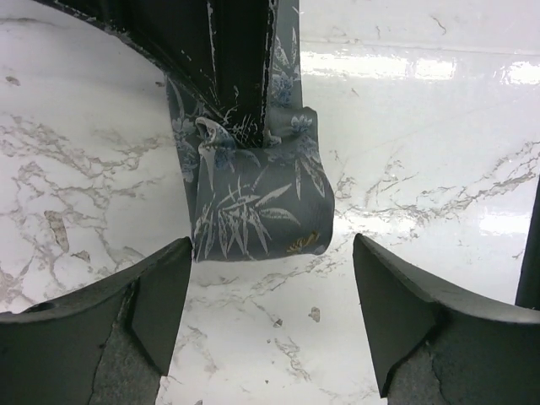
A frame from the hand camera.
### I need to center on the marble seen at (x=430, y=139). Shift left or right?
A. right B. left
A. right

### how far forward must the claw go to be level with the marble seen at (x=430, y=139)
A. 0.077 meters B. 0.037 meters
A. 0.077 meters

